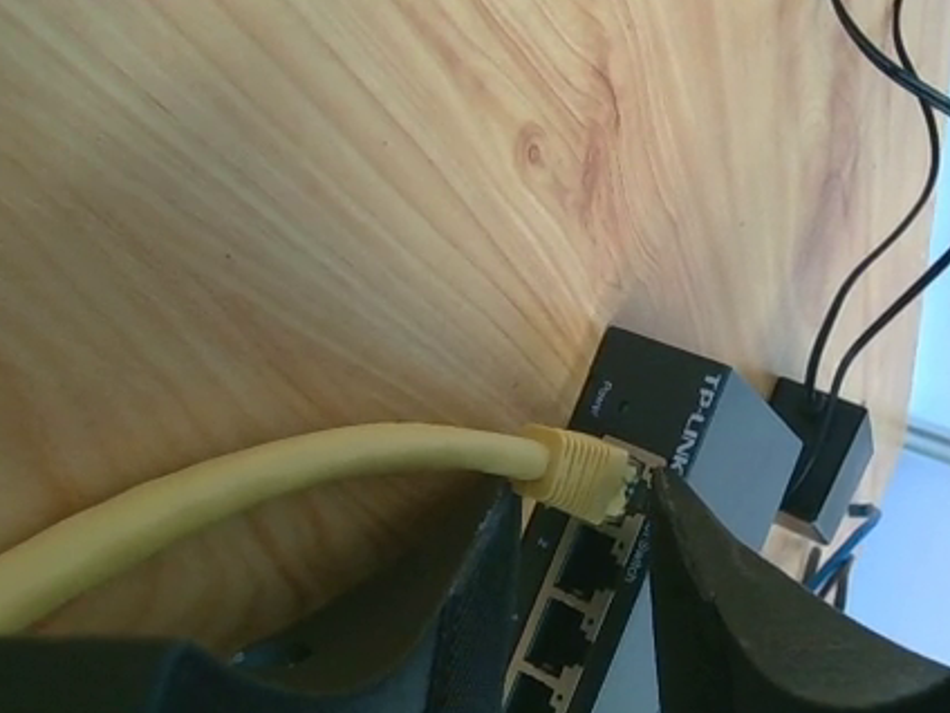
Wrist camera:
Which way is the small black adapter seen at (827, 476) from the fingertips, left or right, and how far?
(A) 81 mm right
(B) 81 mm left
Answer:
A
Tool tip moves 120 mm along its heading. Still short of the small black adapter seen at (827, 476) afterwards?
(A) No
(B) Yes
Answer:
A
